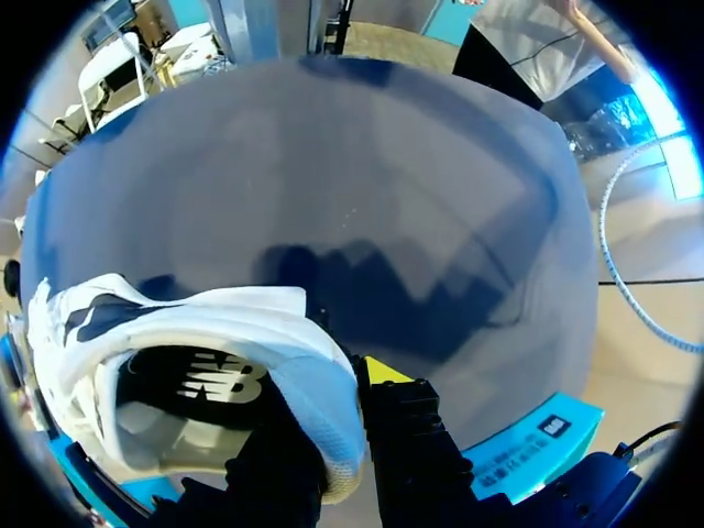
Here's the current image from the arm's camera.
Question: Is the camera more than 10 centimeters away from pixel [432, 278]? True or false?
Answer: True

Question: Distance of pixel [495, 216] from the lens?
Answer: 27.5 centimeters

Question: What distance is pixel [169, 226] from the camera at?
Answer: 20.9 centimeters

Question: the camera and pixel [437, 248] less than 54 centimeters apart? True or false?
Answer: True

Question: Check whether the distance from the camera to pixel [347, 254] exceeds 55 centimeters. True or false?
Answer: False

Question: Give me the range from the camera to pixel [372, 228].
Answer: 24.5 centimeters

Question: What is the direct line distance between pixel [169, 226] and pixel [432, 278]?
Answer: 31.3 centimeters

